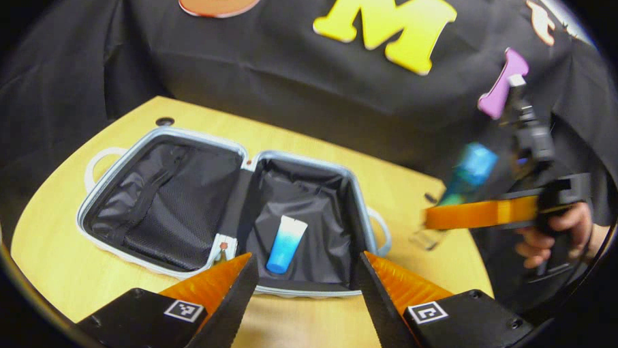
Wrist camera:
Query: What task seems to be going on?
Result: Packing items into a small case.
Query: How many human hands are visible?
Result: There is one human hand visible.
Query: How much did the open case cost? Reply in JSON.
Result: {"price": null, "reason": "The photo doesn't show what the case cost."}
Query: What's the camera's distance to pixel column 465, row 260 in inches? Number only.
Result: 17.7
Query: Next: pixel column 339, row 151 or pixel column 436, row 278, which is closer to the camera?
Result: pixel column 436, row 278
Query: What's the range from the camera to the blue-to-white tube at pixel column 286, row 245 in inches? Number only.
Result: 12.8
